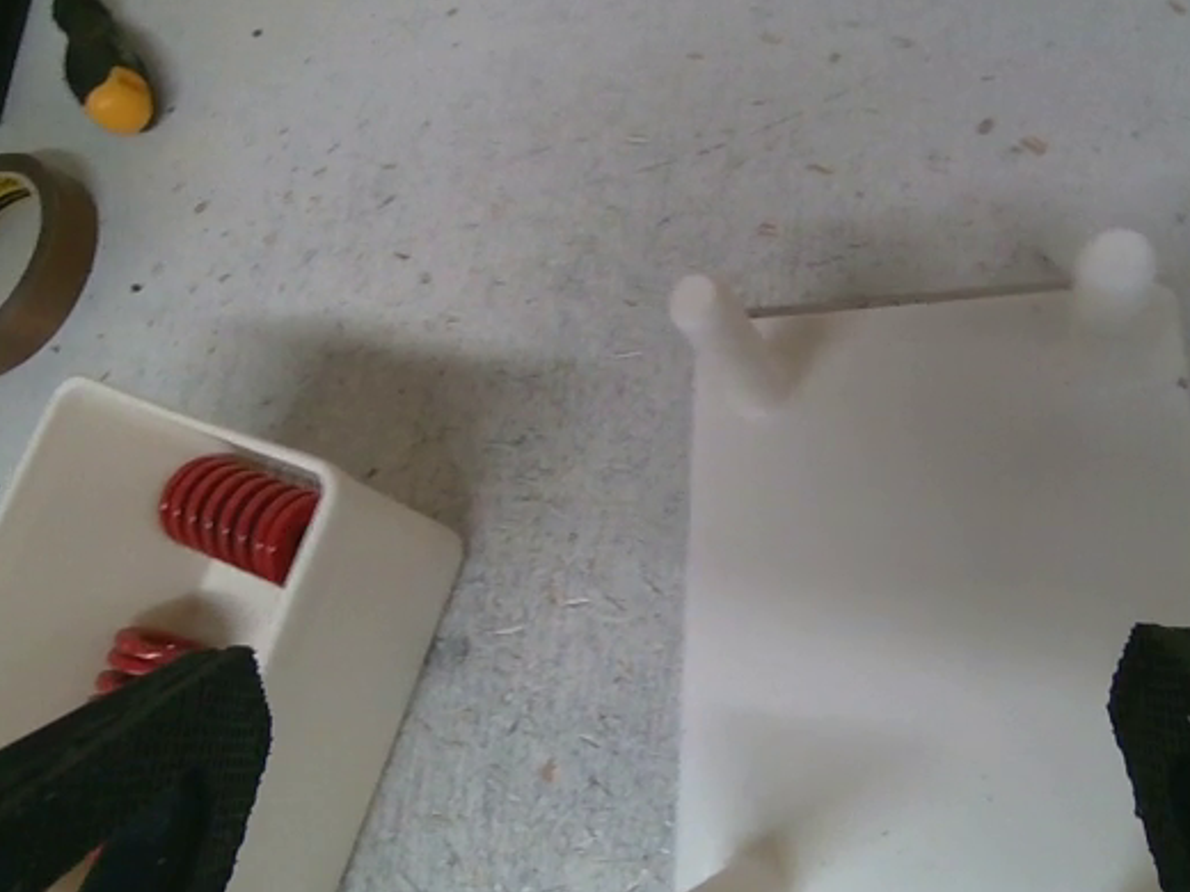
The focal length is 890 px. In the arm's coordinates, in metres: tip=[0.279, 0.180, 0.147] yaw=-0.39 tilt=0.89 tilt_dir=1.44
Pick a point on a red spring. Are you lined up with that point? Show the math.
Red spring: pixel (225, 506)
Where the gripper would land if lowered vertically: (845, 707)
Gap right in the picture ≈ -0.178 m
Gap up in the picture ≈ 0.058 m
Picture right, in the arm's axes = (cos(yaw), sin(yaw)) = (cos(-0.39), sin(-0.39)) = (0.925, -0.380)
Picture up, in the arm's axes = (-sin(yaw), cos(yaw)) = (0.380, 0.925)
Move = gap right * picture right + gap up * picture up = -0.178 * (0.925, -0.380) + 0.058 * (0.380, 0.925) = (-0.143, 0.121) m
New position = tip + move = (0.279, 0.180) + (-0.143, 0.121) = (0.136, 0.301) m
Distance to move = sqrt((-0.143)^2 + 0.121^2) = 0.187 m
Lined up (within 0.02 m)? 0.187 >= 0.02, so no
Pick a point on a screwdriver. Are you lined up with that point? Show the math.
Screwdriver: pixel (108, 81)
Where the gripper would land if lowered vertically: (845, 707)
Gap right in the picture ≈ -0.282 m
Gap up in the picture ≈ 0.243 m
Picture right, in the arm's axes = (cos(yaw), sin(yaw)) = (cos(-0.39), sin(-0.39)) = (0.925, -0.380)
Picture up, in the arm's axes = (-sin(yaw), cos(yaw)) = (0.380, 0.925)
Move = gap right * picture right + gap up * picture up = -0.282 * (0.925, -0.380) + 0.243 * (0.380, 0.925) = (-0.169, 0.332) m
New position = tip + move = (0.279, 0.180) + (-0.169, 0.332) = (0.110, 0.512) m
Distance to move = sqrt((-0.169)^2 + 0.332^2) = 0.373 m
Lined up (within 0.02 m)? 0.373 >= 0.02, so no
